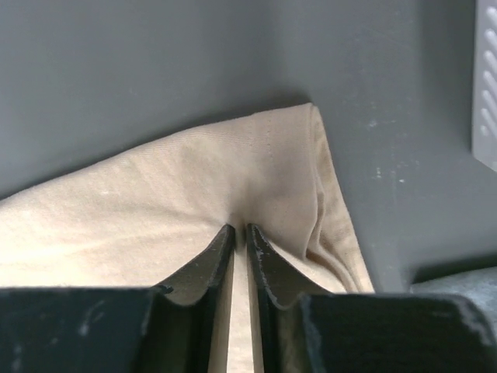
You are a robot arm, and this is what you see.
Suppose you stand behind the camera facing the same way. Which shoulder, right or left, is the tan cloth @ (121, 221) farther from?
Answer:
right
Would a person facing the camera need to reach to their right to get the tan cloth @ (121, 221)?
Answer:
yes
